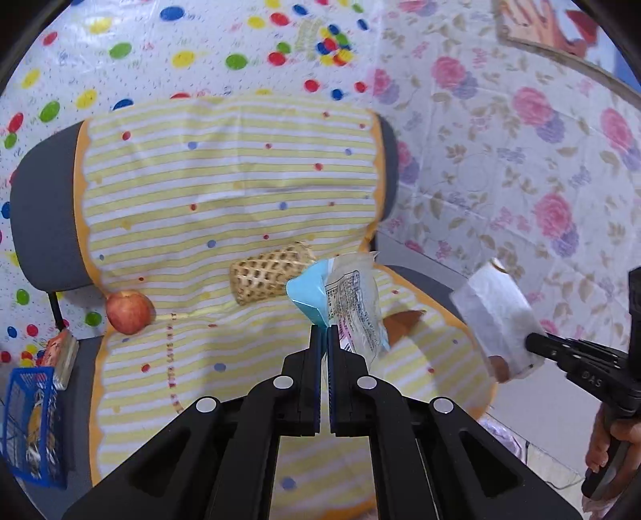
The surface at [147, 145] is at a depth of twenty-six centimetres.
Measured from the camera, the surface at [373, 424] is six centimetres away.
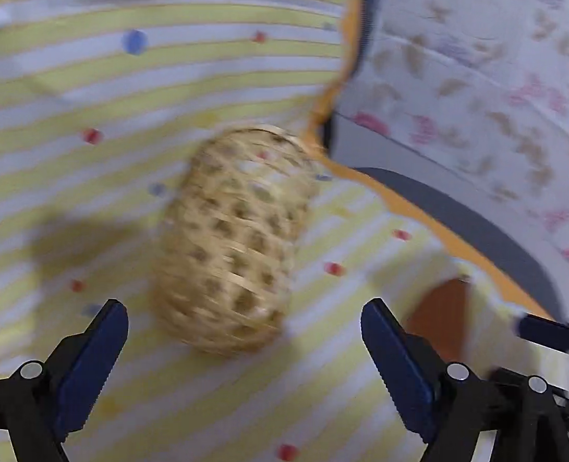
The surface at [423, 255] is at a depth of twenty-seven centimetres.
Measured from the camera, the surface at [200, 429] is thirteen centimetres away.
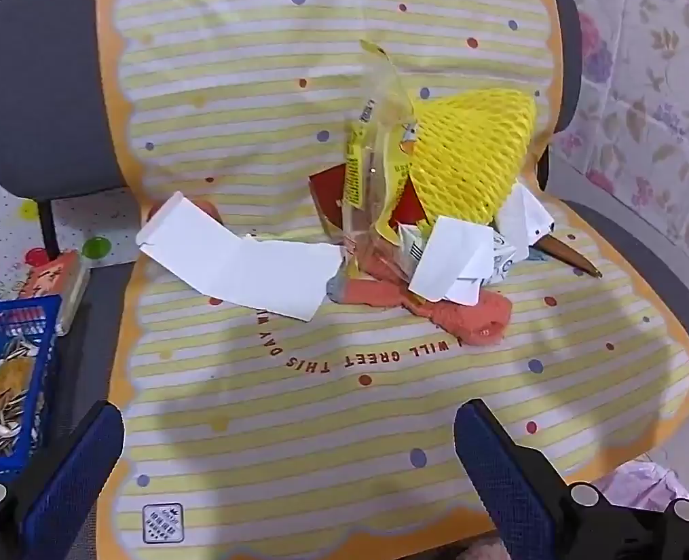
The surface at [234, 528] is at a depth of twenty-three centimetres.
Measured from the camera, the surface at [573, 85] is fifty-one centimetres away.
